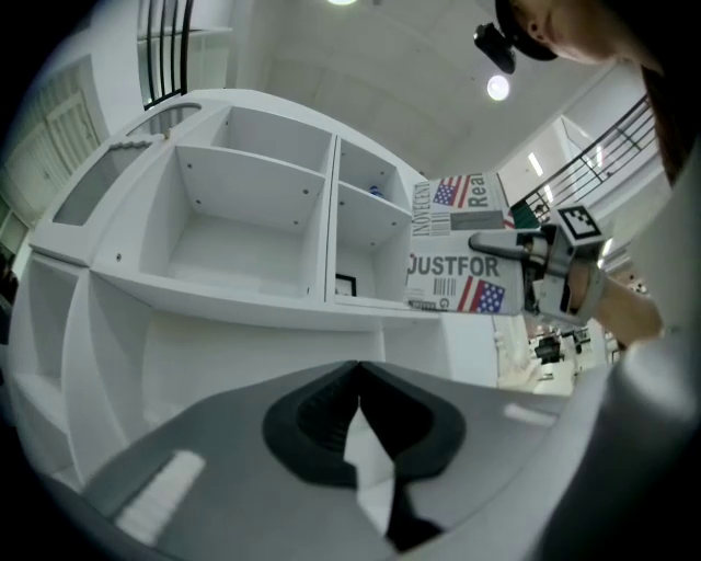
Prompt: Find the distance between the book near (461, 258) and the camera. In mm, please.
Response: It's about 230 mm away.

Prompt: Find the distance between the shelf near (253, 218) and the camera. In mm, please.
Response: It's about 493 mm away.

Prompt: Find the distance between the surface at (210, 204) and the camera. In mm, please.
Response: It's about 399 mm away.

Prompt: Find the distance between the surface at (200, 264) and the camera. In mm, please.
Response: It's about 404 mm away.

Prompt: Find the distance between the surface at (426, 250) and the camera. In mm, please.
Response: It's about 271 mm away.

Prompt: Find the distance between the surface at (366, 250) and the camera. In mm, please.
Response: It's about 657 mm away.

